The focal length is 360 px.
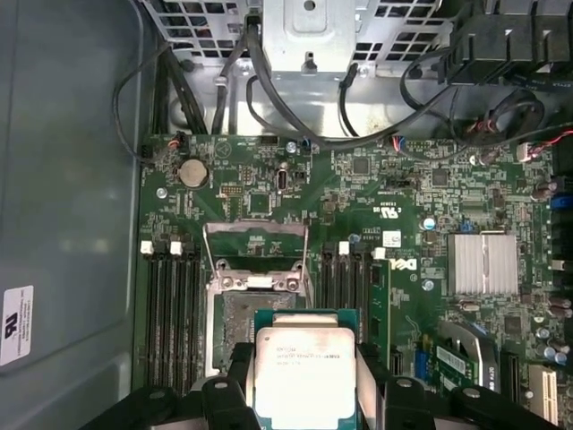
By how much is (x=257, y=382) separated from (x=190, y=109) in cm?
20.7

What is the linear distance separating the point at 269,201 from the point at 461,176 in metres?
0.143

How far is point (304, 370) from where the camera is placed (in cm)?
15.2

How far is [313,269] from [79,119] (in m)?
0.172

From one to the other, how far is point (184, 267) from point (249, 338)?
0.068 meters

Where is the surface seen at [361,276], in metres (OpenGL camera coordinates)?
(0.054, -0.040, -0.251)

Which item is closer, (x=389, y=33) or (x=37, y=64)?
(x=37, y=64)

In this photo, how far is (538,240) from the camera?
0.256 metres

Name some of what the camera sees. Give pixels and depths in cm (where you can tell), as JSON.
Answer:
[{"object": "white label", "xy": [15, 325], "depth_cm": 14.6}, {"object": "cpu cover", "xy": [260, 227]}, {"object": "green board", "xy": [421, 206], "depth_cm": 25.9}, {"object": "metal drive cage", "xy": [309, 30], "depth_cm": 18.3}]

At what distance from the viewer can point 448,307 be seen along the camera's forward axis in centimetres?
25.4

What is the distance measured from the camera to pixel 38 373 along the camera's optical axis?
16.1cm

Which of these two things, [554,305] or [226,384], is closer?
[226,384]

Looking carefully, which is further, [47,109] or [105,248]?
[105,248]

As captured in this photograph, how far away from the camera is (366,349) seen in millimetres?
147

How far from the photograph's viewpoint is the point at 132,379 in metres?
0.252

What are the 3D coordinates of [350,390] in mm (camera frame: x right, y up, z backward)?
(29, -74, -153)

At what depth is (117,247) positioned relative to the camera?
23.5 centimetres

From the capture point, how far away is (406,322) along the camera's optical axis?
25.3cm
